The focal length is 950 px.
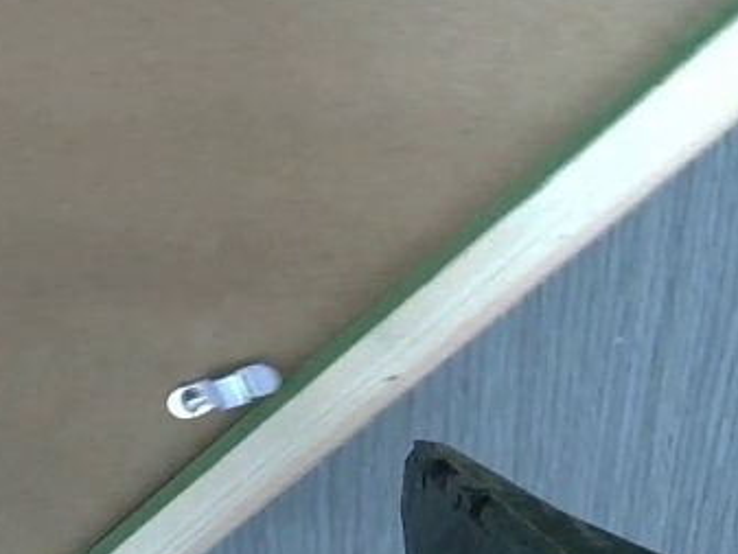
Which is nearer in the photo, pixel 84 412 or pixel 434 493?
pixel 434 493

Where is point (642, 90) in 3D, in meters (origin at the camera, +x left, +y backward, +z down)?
(-0.050, -0.193, -0.034)

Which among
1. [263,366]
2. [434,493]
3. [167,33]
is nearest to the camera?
[434,493]

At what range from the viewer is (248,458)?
201 millimetres

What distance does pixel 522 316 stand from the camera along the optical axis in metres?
0.214

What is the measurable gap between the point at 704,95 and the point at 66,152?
12.1 centimetres

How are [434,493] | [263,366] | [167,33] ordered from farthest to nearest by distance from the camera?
[263,366] → [167,33] → [434,493]

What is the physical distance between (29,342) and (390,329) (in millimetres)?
80

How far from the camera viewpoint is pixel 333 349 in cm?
20.0

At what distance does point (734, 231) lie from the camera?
0.696ft

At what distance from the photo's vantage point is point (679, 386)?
0.733ft

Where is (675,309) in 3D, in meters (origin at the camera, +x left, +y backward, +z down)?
(-0.063, -0.217, 0.007)

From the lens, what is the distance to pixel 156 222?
194 mm

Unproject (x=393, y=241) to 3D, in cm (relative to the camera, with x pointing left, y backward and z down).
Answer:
(-0.4, -19.9, -0.7)

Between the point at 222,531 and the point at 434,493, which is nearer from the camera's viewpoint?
the point at 434,493

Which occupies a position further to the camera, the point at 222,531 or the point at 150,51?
the point at 222,531

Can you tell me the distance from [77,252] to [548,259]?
96 mm

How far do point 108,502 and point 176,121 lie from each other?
0.093 meters

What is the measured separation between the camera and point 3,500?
0.215 m

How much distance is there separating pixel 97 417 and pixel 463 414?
0.084m

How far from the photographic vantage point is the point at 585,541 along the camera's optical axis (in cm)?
10.4

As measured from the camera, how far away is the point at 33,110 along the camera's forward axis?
182mm

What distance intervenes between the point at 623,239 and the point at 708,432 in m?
0.051
